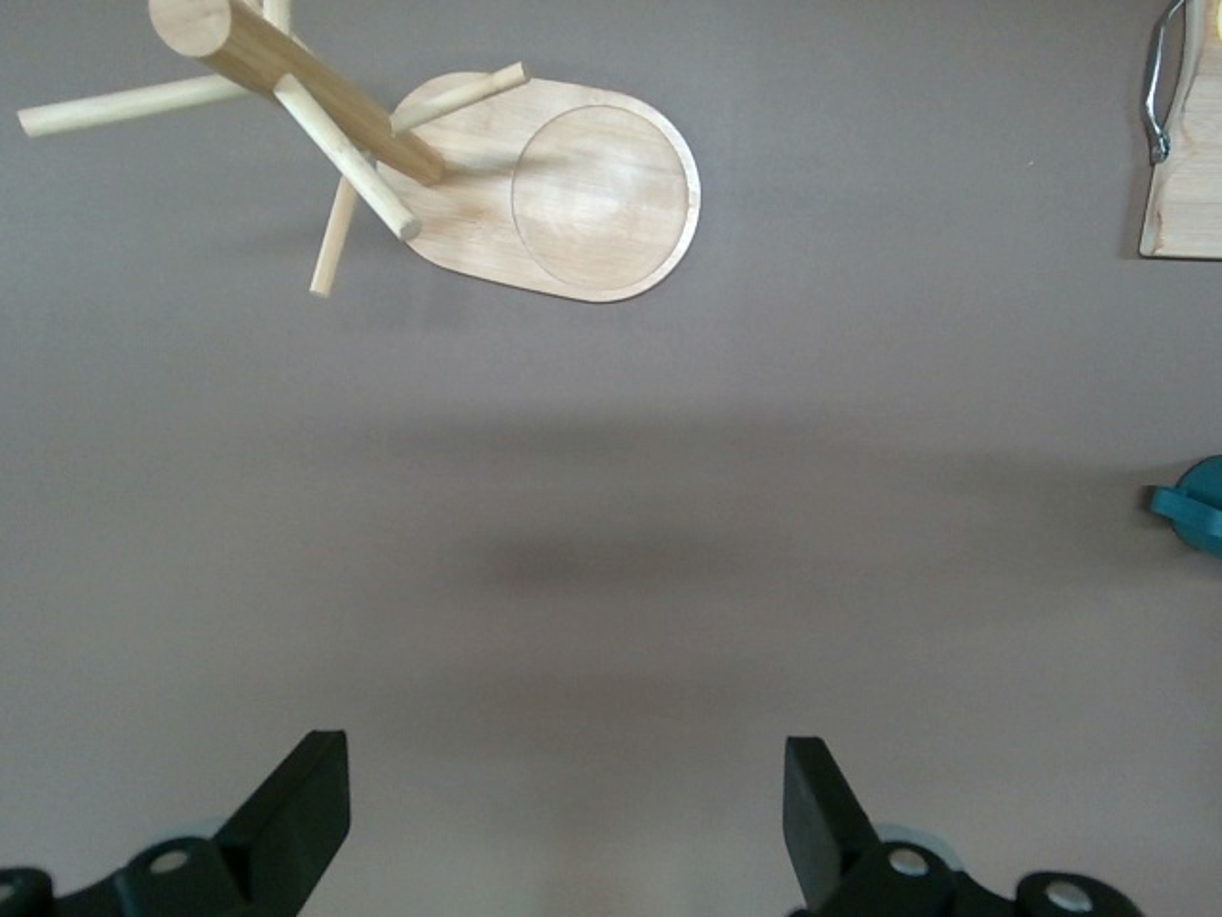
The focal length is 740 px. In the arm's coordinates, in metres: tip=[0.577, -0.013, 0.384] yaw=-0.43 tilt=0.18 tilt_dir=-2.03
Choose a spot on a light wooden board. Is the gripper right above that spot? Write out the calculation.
Light wooden board: pixel (566, 195)
Where the gripper would land: (605, 410)
Offset right in the picture ≈ -0.024 m
Offset up in the picture ≈ 0.148 m
Picture right, in the arm's axes = (cos(yaw), sin(yaw)) = (cos(-0.43), sin(-0.43)) = (0.909, -0.417)
Picture up, in the arm's axes = (-sin(yaw), cos(yaw)) = (0.417, 0.909)
Move = offset right × picture right + offset up × picture up = -0.024 × (0.909, -0.417) + 0.148 × (0.417, 0.909) = (0.040, 0.145) m
Goal = tip + move = (0.577, -0.013) + (0.040, 0.145) = (0.617, 0.132) m
Distance to move = √(0.040² + 0.145²) = 0.150 m
Lined up (within 0.02 m)? 0.150 ≥ 0.02, so no
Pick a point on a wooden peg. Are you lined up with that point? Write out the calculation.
Wooden peg: pixel (226, 37)
Where the gripper would land: (605, 410)
Offset right in the picture ≈ -0.105 m
Offset up in the picture ≈ 0.171 m
Picture right, in the arm's axes = (cos(yaw), sin(yaw)) = (cos(-0.43), sin(-0.43)) = (0.909, -0.417)
Picture up, in the arm's axes = (-sin(yaw), cos(yaw)) = (0.417, 0.909)
Move = offset right × picture right + offset up × picture up = -0.105 × (0.909, -0.417) + 0.171 × (0.417, 0.909) = (-0.024, 0.199) m
Goal = tip + move = (0.577, -0.013) + (-0.024, 0.199) = (0.553, 0.186) m
Distance to move = √((-0.024)² + 0.199²) = 0.200 m
Lined up (within 0.02 m)? 0.200 ≥ 0.02, so no
